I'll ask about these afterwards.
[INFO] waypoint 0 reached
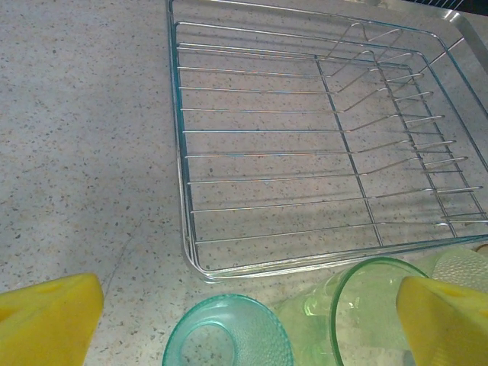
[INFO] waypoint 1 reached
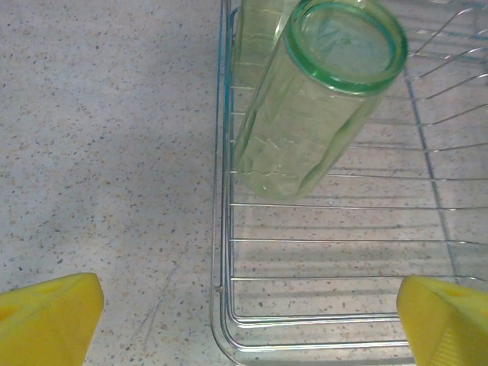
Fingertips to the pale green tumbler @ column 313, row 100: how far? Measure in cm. 9.7 cm
